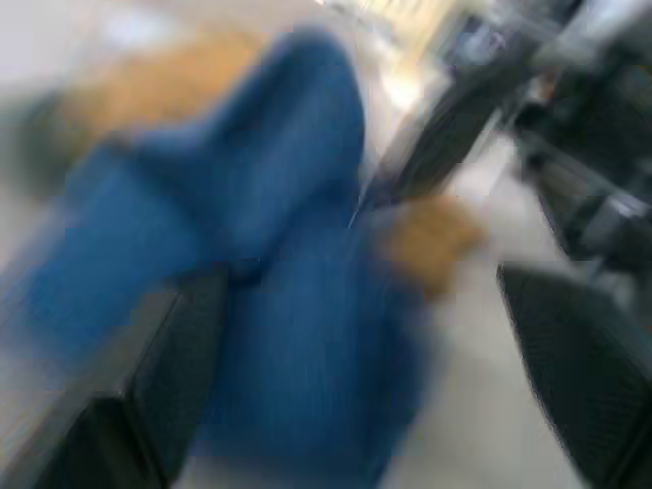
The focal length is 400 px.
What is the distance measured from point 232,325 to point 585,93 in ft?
0.415

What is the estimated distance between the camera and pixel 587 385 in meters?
0.070

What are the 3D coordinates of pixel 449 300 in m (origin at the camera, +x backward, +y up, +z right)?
(-0.182, -0.024, 0.056)

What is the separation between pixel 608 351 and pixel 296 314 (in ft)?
0.204

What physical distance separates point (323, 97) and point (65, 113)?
89 mm

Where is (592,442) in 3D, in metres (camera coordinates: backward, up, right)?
(-0.067, -0.033, 0.045)

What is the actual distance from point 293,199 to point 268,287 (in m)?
0.025

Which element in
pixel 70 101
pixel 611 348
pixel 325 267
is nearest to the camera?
pixel 611 348

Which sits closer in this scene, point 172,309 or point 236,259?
point 172,309

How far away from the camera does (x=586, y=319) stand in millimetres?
72

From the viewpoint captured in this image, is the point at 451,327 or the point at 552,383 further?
the point at 451,327

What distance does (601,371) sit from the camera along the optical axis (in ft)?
0.218

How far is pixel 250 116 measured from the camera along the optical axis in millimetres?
106

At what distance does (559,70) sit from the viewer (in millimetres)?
132

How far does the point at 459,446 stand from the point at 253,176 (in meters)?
0.104

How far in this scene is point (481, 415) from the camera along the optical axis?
5.59 inches

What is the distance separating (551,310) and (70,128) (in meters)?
0.145

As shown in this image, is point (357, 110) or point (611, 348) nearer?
point (611, 348)

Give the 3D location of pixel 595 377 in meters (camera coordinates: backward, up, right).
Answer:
(-0.068, -0.022, 0.046)

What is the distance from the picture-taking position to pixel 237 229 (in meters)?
0.105

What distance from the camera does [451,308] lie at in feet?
0.587

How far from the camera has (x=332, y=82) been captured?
0.110 meters

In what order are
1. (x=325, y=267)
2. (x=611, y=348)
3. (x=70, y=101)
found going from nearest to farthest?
(x=611, y=348) < (x=325, y=267) < (x=70, y=101)
